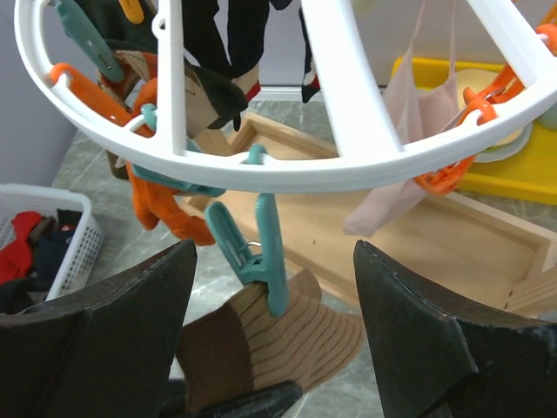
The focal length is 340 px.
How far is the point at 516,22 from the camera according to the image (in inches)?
6.11

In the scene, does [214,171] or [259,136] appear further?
[259,136]

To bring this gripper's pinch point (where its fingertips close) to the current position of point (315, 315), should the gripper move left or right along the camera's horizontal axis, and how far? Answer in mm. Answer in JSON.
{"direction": "right", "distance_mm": 23}

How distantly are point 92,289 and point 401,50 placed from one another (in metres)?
0.702

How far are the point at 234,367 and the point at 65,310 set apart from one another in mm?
100

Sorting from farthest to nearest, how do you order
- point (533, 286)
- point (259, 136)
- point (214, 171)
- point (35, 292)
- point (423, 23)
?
point (259, 136), point (423, 23), point (35, 292), point (533, 286), point (214, 171)

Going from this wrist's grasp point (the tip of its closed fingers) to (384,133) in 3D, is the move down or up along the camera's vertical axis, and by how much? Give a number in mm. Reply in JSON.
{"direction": "up", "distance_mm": 45}

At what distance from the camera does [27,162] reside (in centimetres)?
74.4

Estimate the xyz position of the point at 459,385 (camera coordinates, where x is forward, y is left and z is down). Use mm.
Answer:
(61, -31, 32)

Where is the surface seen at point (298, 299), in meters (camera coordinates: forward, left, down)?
(0.188, -0.007, 0.051)

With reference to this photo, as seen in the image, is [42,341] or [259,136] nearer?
[42,341]

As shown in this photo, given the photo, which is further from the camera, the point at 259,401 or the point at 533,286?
the point at 533,286

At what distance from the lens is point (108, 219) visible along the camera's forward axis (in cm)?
69.9

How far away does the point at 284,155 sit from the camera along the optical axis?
0.680m

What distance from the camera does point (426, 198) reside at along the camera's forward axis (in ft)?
1.877

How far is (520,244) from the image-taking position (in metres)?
0.535

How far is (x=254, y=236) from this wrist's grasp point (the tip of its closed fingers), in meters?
0.474

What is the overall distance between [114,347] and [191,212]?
0.544m

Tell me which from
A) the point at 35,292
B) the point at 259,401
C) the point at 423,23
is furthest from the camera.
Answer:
the point at 423,23

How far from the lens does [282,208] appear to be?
25.00 inches

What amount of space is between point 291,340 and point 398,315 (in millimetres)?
98

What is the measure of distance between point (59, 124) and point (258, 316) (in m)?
0.873

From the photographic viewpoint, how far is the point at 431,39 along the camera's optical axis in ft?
2.036

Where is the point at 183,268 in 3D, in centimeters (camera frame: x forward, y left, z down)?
(13.3, 4.0, 2.4)

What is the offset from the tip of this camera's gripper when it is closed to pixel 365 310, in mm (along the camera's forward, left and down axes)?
(-20, -36, 21)

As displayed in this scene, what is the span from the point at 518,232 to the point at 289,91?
1.692 feet

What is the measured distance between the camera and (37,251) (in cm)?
59.9
